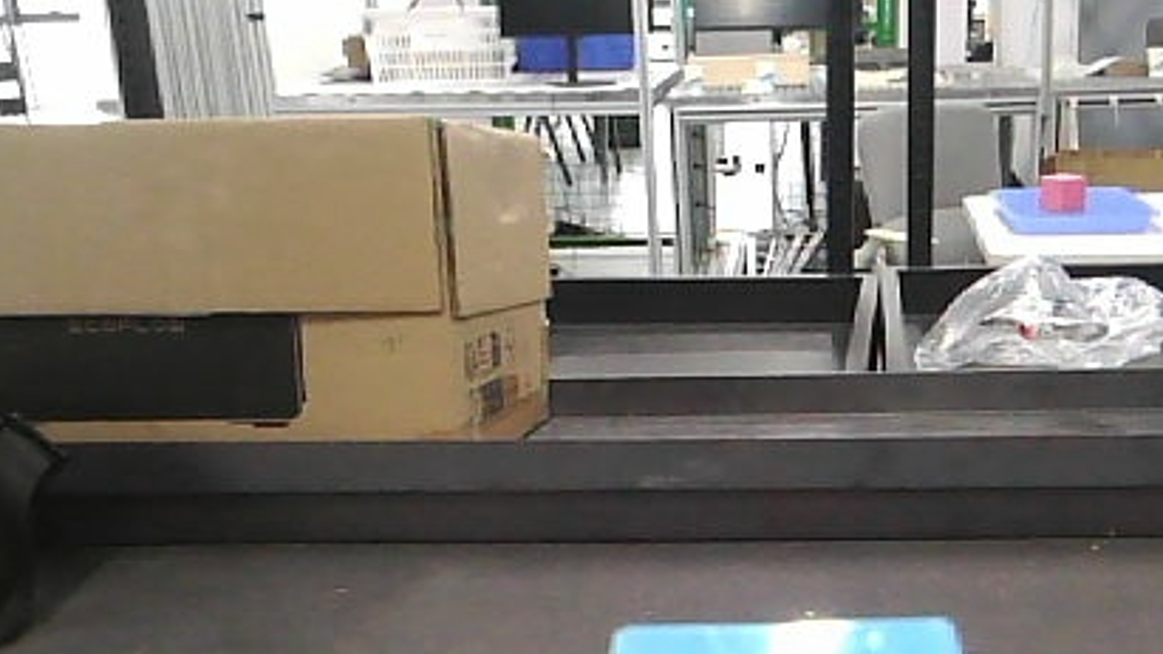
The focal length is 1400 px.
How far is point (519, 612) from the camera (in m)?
0.865
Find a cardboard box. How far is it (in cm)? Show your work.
Position in the image: (137, 278)
Endpoints: (215, 123), (215, 437)
Span in pixels = 437 - 123 = 314 px
True span ≈ 21.3 cm
Distance = focal length × true span / span in pixels = 1400 × 21.3 / 314 = 95.0 cm
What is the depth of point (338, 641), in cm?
83.9
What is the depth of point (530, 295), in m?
1.103
